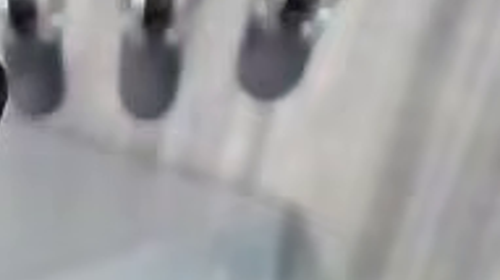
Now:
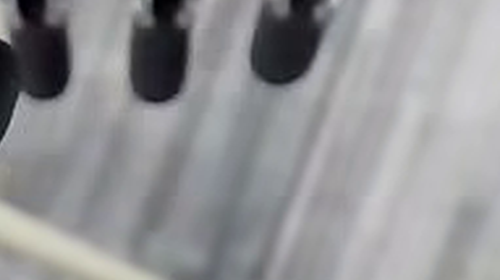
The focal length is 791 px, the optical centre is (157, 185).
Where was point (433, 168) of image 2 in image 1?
out of view
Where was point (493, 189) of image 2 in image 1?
out of view
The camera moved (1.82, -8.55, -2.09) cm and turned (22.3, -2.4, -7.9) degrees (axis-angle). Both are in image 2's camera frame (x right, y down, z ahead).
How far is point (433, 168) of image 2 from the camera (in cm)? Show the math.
Same point in image 1: out of view, so can't triangulate
Estimated depth ≈ 70.1 cm
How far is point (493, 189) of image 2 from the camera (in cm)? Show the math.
Same point in image 1: out of view, so can't triangulate
Estimated depth ≈ 67.4 cm
